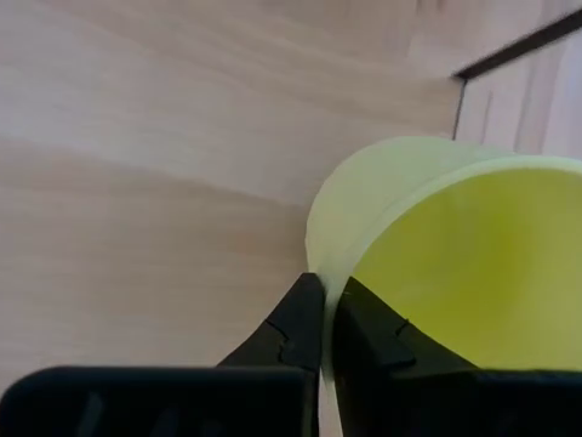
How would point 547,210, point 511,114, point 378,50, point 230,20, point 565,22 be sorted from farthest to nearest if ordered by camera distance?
point 511,114 > point 378,50 > point 230,20 > point 565,22 > point 547,210

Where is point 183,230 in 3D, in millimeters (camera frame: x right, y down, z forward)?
(-47, 5, 172)

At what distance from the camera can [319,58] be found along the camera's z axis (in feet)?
0.62

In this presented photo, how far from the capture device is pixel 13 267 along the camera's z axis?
6.10 inches

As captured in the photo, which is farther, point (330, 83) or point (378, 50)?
point (378, 50)

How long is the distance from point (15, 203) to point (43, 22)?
7.5 centimetres

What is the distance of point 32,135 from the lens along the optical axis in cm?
15.8

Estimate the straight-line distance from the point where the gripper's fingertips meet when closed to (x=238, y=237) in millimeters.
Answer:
78

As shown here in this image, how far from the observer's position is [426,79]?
20.4 centimetres

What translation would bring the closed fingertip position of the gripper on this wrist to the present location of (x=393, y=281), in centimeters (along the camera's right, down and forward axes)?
(3.1, 0.4, 4.6)

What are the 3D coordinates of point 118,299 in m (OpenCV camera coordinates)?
(-0.073, 0.034, 0.165)

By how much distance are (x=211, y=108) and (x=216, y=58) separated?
23mm

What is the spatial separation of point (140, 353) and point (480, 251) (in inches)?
5.72

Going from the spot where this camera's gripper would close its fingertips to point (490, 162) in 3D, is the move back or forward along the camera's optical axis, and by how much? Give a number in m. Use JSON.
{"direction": "back", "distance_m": 0.025}

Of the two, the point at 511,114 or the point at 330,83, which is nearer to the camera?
the point at 330,83

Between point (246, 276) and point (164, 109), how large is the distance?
0.08 metres

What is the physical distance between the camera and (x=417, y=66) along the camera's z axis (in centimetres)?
25.0

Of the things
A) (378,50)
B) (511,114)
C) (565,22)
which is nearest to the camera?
(565,22)

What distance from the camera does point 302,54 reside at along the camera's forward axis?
0.618ft

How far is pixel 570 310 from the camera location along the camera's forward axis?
0.411 feet

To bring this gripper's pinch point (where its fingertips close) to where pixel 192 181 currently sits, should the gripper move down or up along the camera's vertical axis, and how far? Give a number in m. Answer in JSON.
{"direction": "up", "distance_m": 0.037}

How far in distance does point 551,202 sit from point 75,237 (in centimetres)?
17.5

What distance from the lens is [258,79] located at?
18.3 cm

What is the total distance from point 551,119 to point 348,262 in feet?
0.89

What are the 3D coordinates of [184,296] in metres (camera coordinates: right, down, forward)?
(-0.047, 0.034, 0.172)

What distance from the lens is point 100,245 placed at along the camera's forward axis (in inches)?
6.44

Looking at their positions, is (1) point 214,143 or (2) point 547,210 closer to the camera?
(2) point 547,210
